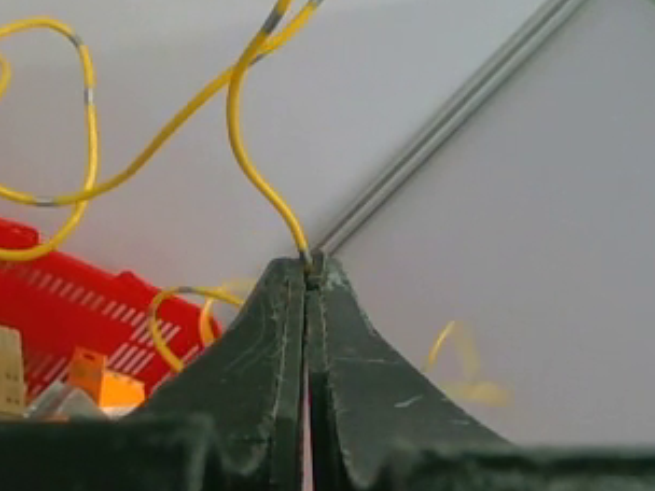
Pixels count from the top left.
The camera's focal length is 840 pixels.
Input: Depth of the surface at [141, 319] from the viewer?
Output: 42.7 inches
Input: Depth of the surface at [548, 268] from the viewer?
Output: 40.9 inches
Input: Depth of the surface at [304, 291] from the viewer?
Output: 4.9 inches
